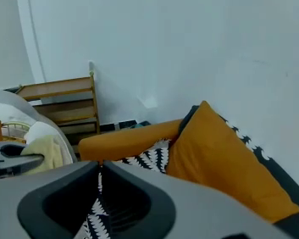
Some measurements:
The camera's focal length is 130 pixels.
Of the surface at 27,79 and the surface at 151,128, which one is farther from the camera?
A) the surface at 27,79
B) the surface at 151,128
A
Depth comparison between the surface at 90,150 and the surface at 63,112: which is farther?
A) the surface at 63,112
B) the surface at 90,150
A
how far between the surface at 151,128 and the surface at 34,49
A) 2312 millimeters
B) 1106 millimeters
B
Estimate depth: the surface at 74,31.
A) 513 millimeters
B) 752 millimeters
B
How far away from the viewer does the surface at 142,125 sit?
A) 1119 millimeters
B) 256 millimeters
C) 535 millimeters
D) 2338 millimeters
A
